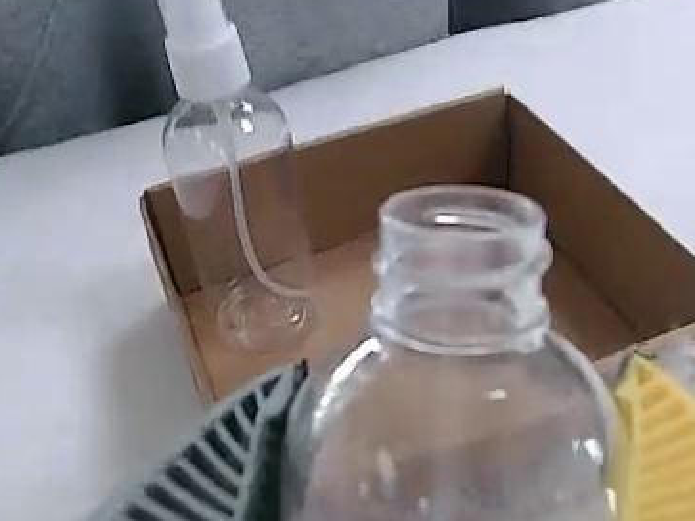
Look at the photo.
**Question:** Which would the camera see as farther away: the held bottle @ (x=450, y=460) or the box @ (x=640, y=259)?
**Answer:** box

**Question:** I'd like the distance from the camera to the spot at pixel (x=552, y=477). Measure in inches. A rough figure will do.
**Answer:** 4

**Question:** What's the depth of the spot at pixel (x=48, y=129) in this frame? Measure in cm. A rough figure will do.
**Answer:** 53

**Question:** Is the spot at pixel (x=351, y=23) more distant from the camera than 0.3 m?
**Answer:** yes

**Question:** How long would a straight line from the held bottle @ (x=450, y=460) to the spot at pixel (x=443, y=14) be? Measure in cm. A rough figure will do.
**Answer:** 48

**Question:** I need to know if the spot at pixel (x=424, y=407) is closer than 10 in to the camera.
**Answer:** yes

